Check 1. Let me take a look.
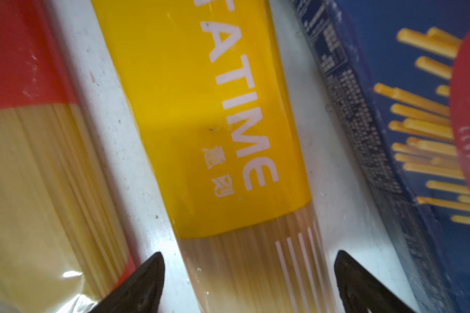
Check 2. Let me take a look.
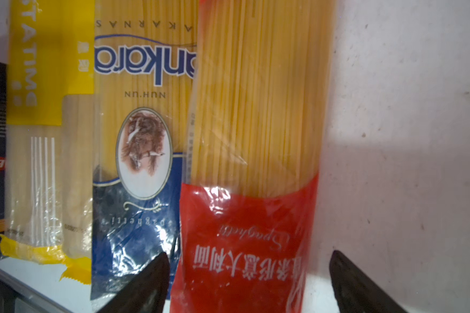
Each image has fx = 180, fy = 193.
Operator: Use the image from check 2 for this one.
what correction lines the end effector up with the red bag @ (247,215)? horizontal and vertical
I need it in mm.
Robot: 2 to the right, then 19 up
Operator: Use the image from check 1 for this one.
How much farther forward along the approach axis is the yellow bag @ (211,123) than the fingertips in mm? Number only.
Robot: 14
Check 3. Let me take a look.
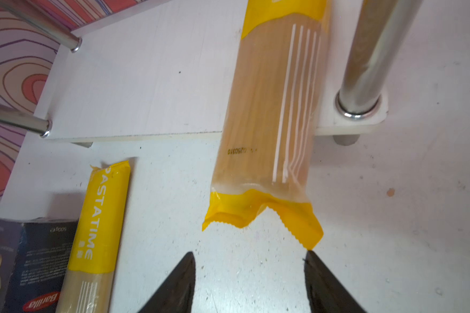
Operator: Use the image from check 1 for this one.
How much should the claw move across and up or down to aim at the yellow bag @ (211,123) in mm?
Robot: 14 to the left, then 65 up
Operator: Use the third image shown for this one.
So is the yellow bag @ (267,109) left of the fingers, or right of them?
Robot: right
